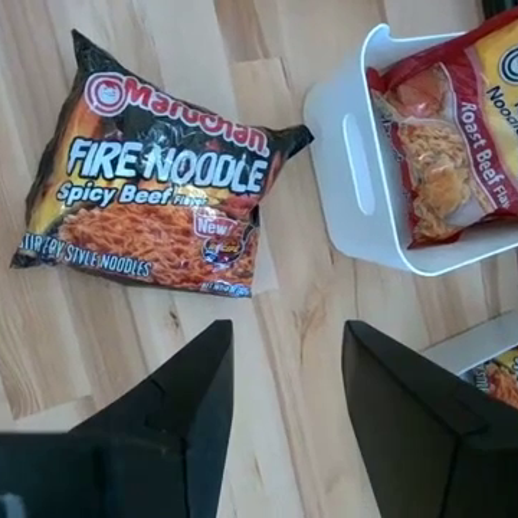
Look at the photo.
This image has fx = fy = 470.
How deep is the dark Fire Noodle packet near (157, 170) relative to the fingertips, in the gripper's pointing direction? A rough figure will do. 14 centimeters
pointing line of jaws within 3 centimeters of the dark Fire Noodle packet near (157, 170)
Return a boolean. false
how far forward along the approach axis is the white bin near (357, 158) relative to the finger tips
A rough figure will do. 18 centimeters
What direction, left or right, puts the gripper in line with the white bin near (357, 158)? right
